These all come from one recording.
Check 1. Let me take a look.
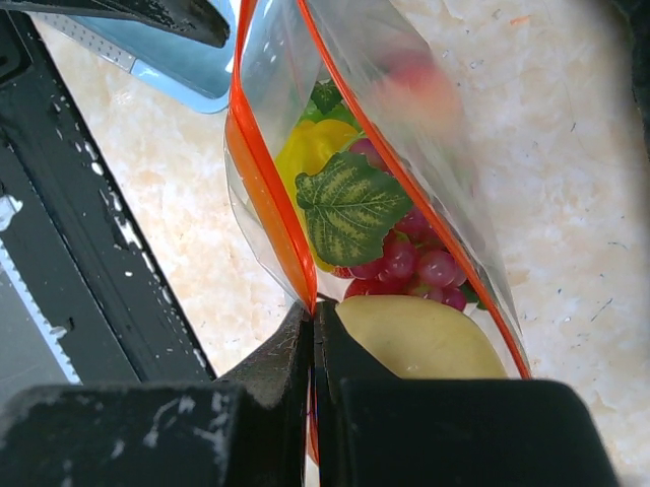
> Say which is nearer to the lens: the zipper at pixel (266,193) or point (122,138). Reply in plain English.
The zipper at pixel (266,193) is closest.
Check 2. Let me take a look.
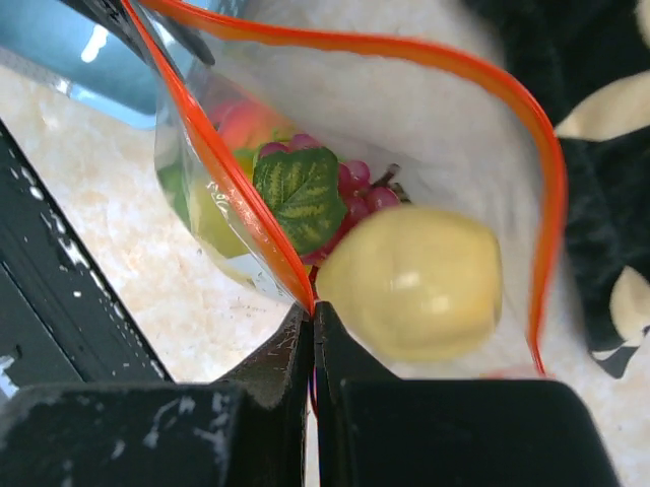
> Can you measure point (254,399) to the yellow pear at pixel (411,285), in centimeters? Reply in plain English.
Just about 12.7 centimetres.
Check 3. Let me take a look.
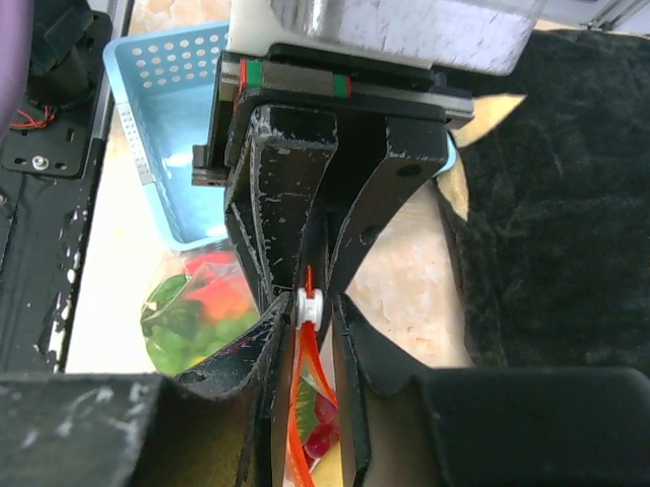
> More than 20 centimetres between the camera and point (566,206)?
Yes.
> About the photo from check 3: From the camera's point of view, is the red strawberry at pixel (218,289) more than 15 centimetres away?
Yes.
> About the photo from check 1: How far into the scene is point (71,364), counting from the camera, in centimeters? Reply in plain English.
It's 36.8 centimetres away.
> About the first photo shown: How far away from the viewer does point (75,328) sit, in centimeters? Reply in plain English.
Estimated at 36.0 centimetres.
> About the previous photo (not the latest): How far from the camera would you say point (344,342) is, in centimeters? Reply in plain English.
Close to 9.6 centimetres.
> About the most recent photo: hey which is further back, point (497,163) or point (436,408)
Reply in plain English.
Point (497,163) is further.
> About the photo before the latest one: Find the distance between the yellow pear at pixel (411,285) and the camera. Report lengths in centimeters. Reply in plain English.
The yellow pear at pixel (411,285) sits about 15.5 centimetres away.
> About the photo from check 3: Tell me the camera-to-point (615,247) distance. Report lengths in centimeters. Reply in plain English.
Depth: 30.3 centimetres.
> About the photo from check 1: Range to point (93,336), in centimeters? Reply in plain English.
36.1 centimetres or so.
